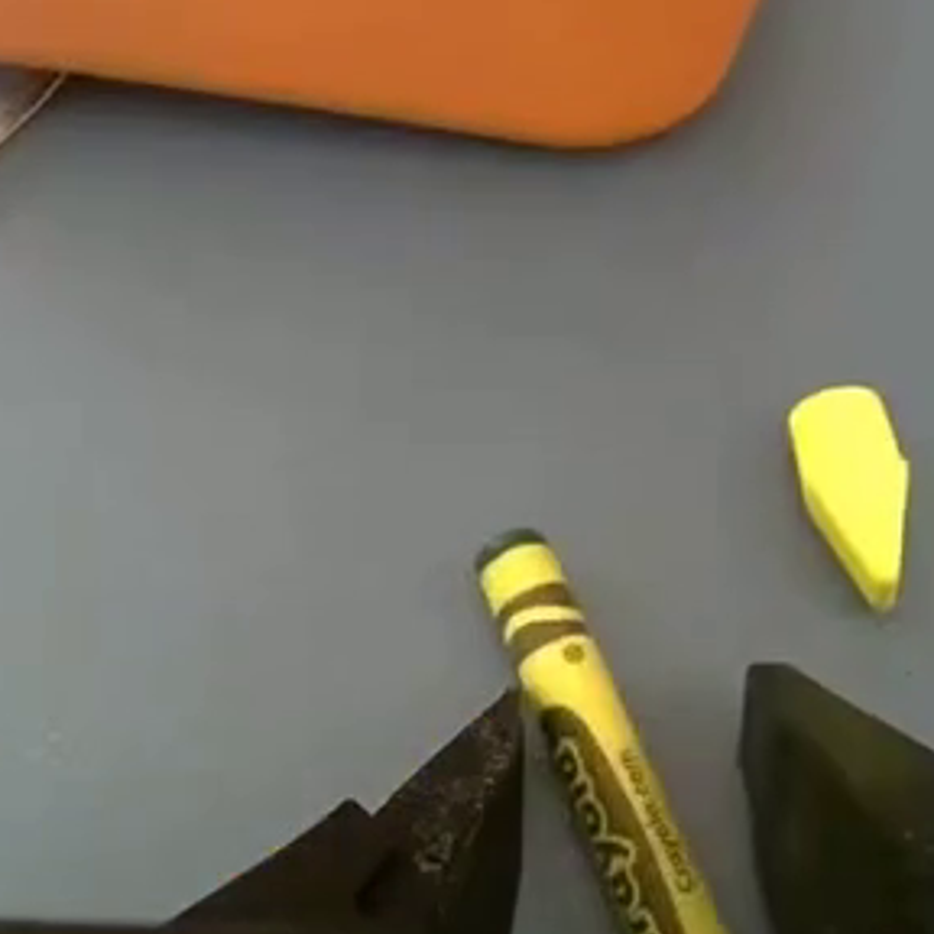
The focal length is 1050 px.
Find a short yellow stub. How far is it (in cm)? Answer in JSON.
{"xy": [844, 442], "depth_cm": 11.6}
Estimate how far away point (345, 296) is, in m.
0.137
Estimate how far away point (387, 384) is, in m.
0.130
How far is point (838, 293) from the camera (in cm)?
13.6
